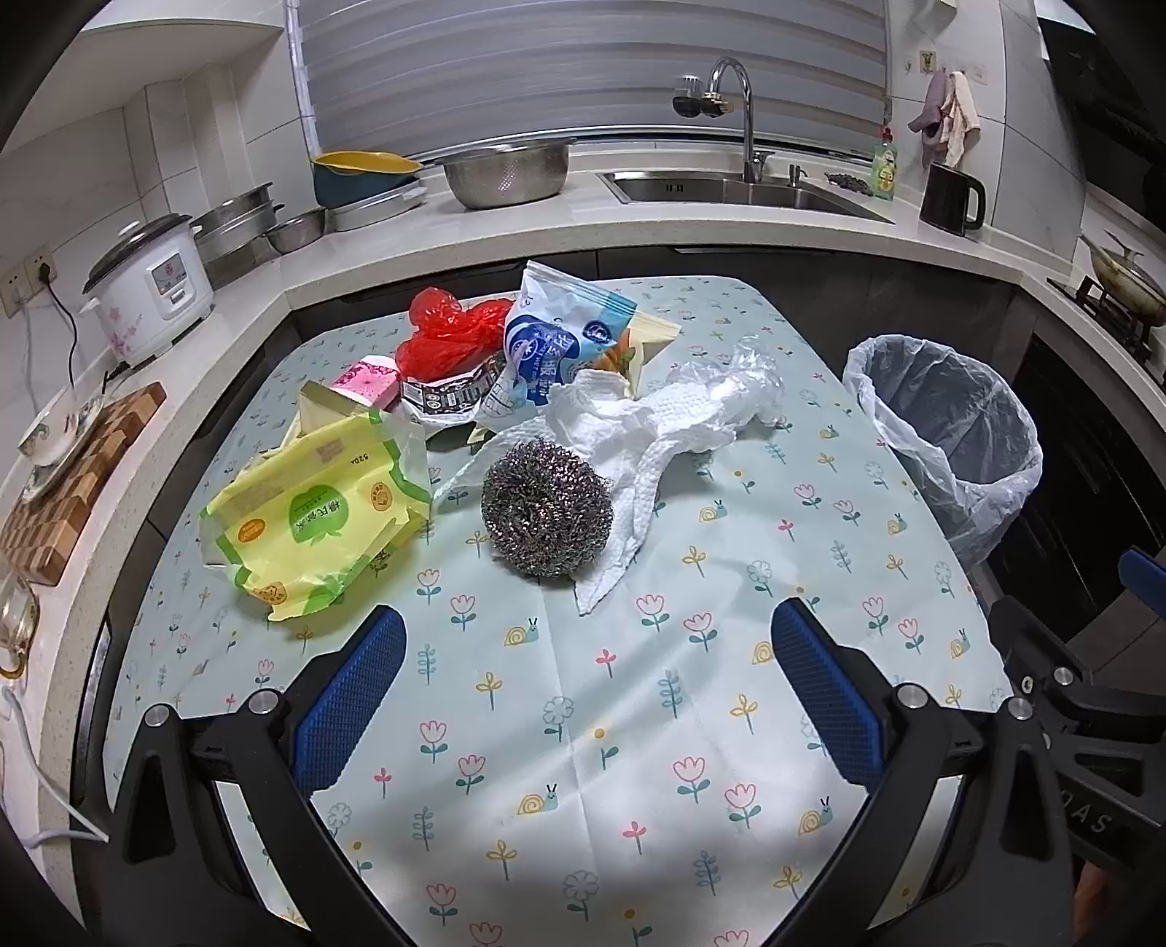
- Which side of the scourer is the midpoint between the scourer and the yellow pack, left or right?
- left
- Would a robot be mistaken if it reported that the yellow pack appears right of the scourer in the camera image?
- yes
